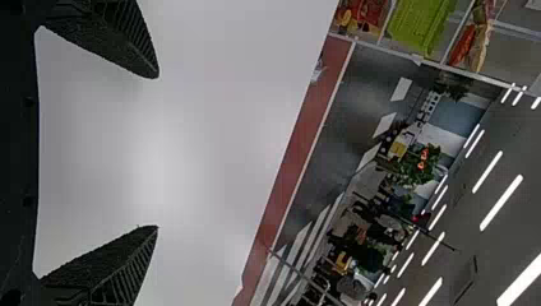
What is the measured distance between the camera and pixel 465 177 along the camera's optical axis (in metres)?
8.01

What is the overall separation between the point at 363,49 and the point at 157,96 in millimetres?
3138

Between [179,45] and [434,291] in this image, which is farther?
[434,291]

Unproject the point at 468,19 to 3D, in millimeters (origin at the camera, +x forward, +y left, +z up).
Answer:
(1078, -782, 522)

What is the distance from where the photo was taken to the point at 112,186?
25.0 cm

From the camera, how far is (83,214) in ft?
0.78

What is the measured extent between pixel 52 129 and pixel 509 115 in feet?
31.76

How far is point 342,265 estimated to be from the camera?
7.29m

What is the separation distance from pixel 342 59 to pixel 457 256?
16.378 feet

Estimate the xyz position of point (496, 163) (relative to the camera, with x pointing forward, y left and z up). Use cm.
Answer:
(622.4, -515.1, -27.3)

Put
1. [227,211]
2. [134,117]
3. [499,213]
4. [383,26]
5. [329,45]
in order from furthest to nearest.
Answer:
[499,213], [329,45], [383,26], [227,211], [134,117]

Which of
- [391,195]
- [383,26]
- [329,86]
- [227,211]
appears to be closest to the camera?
[227,211]

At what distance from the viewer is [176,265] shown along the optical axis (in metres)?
0.40

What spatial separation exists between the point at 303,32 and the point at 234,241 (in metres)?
0.39

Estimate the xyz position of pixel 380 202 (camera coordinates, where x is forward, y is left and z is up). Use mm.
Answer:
(7530, -3010, -1374)

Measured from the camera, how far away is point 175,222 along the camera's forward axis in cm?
35.1

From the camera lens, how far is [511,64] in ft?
4.75

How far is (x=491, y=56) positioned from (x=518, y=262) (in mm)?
3461

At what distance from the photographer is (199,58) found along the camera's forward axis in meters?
0.26

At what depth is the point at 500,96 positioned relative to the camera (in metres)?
8.34

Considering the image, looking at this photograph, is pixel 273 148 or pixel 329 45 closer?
pixel 273 148

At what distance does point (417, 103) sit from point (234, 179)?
9.80 m
